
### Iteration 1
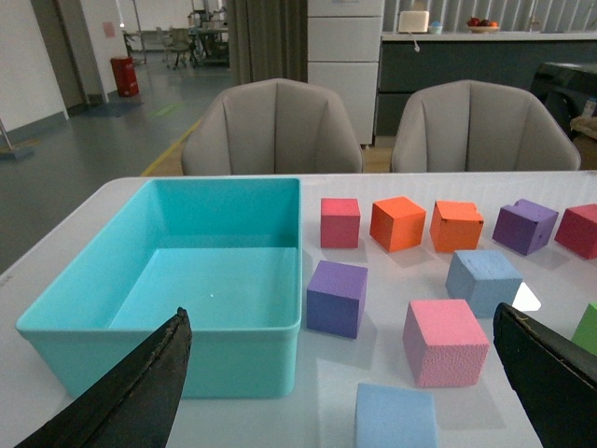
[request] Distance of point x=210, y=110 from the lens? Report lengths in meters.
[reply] It's 0.990 meters away.
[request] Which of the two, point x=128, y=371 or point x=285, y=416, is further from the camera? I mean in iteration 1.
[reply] point x=285, y=416
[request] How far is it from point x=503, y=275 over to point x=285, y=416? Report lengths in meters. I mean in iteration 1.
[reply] It comes to 0.285 meters.

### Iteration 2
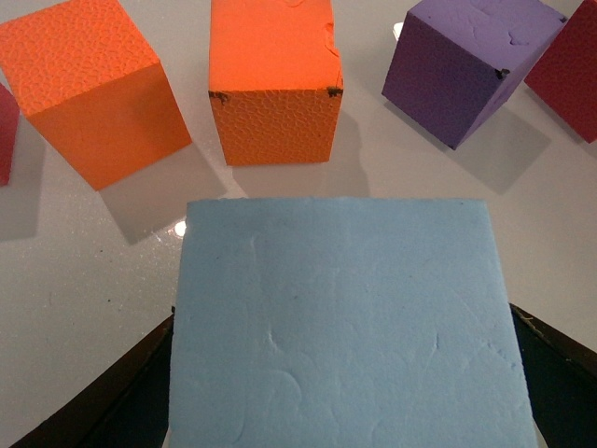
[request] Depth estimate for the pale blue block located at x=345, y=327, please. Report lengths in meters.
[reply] About 0.066 meters.
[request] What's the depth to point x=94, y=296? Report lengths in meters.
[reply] The depth is 0.181 meters.
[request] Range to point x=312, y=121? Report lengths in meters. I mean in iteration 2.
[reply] 0.177 meters, roughly.
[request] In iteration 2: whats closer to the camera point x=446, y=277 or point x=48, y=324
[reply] The closer one is point x=446, y=277.
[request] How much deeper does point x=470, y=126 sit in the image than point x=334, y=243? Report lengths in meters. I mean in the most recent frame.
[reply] Roughly 0.129 meters farther from the camera.
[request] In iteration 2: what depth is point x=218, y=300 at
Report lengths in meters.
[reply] The depth is 0.067 meters.
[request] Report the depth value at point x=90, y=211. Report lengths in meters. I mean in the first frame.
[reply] Roughly 0.709 meters from the viewpoint.
